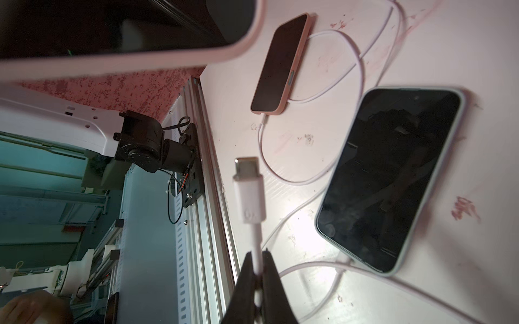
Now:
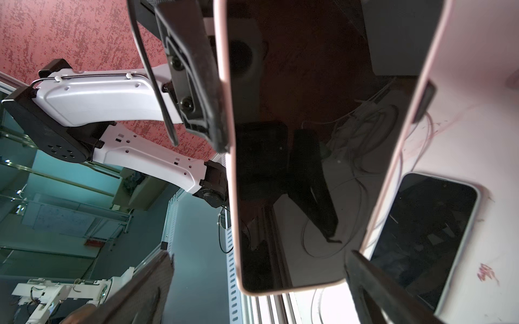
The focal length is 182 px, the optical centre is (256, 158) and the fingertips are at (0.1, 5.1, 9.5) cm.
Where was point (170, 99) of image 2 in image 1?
out of view
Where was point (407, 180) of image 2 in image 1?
[372, 101]
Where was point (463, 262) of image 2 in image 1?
[434, 198]
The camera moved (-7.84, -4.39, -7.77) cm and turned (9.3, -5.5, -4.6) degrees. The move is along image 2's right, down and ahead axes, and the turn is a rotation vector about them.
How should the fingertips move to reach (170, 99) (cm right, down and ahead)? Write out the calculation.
In image 1: out of view, so can't triangulate
Depth ~ 22.1 cm
Right of the camera ~ -10.4 cm
Down from the camera ~ -6.7 cm
From the fingertips = (right, down, depth) - fingertips = (-10.4, -6.7, 22.1) - (0.1, 5.1, 9.5) = (-10.5, -11.8, 12.6) cm
If I closed now, would that point be between the fingertips? no
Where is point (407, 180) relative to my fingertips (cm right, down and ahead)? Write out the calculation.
In image 1: (372, 101)
Lens distortion: small, but non-square pixels can throw off triangulation
Depth ~ 25.2 cm
Right of the camera ~ 21.1 cm
Down from the camera ~ 2.9 cm
From the fingertips = (right, down, depth) - fingertips = (21.1, 2.9, 25.2) - (0.1, 5.1, 9.5) = (21.0, -2.2, 15.7) cm
If I closed now, would that point be between the fingertips? no
